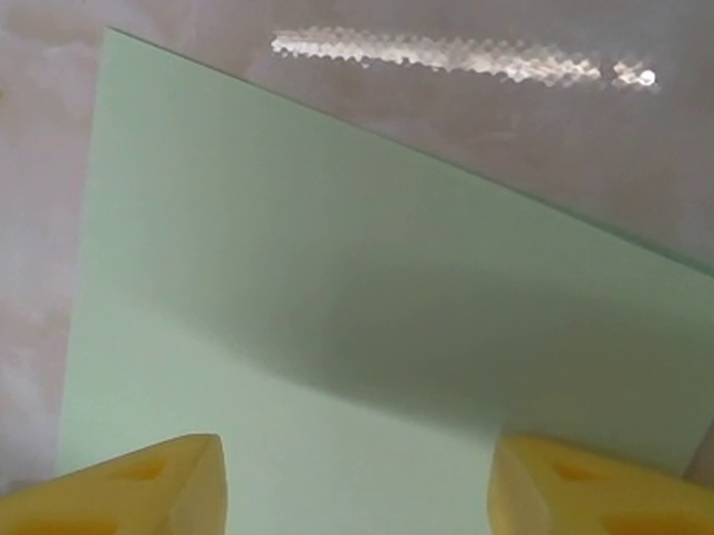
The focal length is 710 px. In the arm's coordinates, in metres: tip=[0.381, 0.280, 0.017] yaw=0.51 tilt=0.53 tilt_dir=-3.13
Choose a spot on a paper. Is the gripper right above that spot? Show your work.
Paper: at (311, 291)
Going straight down, the gripper lands at: (388, 439)
Offset right in the image ≈ -0.011 m
Offset up in the image ≈ 0.021 m
Image right, in the arm's axes = (cos(yaw), sin(yaw)) = (cos(0.51), sin(0.51)) = (0.873, 0.488)
Image up, in the arm's axes = (-sin(yaw), cos(yaw)) = (-0.488, 0.873)
Move = offset right × image right + offset up × image up = -0.011 × (0.873, 0.488) + 0.021 × (-0.488, 0.873) = (-0.020, 0.013) m
Goal = tip + move = (0.381, 0.280) + (-0.020, 0.013) = (0.361, 0.293) m
Distance to move = √((-0.020)² + 0.013²) = 0.024 m
Lined up (within 0.02 m)? 0.024 ≥ 0.02, so no
